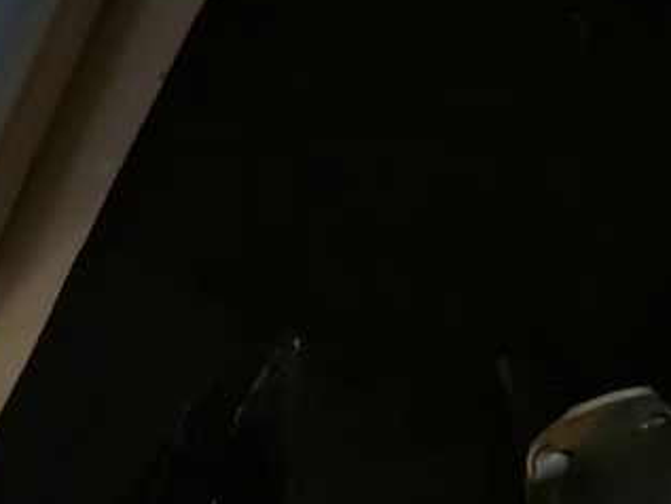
Checking: how far is point [89, 371] from my camera right now? Round it. Approximately 28 in.
Depth to point [403, 403], please. Round it. It's roughly 27 in from the lens.
What's the distance from my viewpoint to point [509, 375]? Round it. Roughly 26 in from the viewpoint.
Point [403, 403] to point [89, 371], how far? Round it. I'd say 10 in.
Which of point [185, 502] and point [32, 155] is the camera farther from? Looks like point [32, 155].
Estimate the distance that separates point [32, 155] and point [426, 460]. Round it. 16 in or so.
